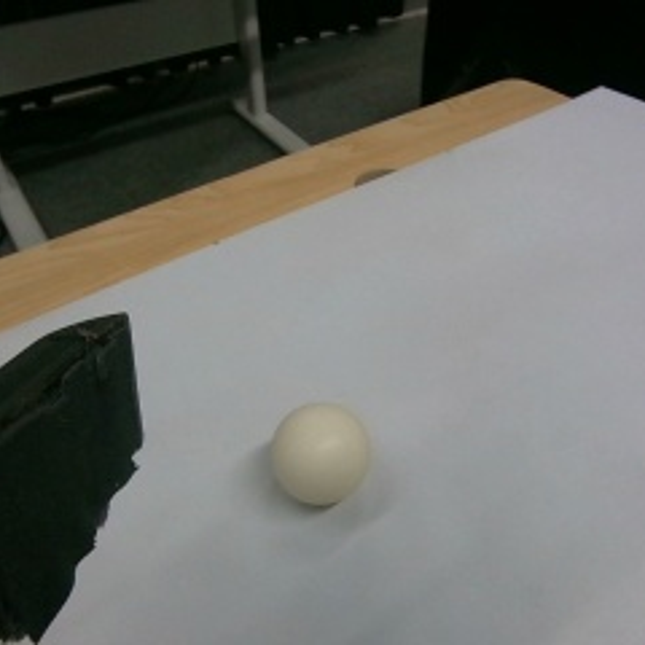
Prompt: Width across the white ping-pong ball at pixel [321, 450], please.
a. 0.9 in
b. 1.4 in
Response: b. 1.4 in

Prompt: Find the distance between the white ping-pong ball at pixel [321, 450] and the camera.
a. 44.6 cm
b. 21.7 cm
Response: b. 21.7 cm

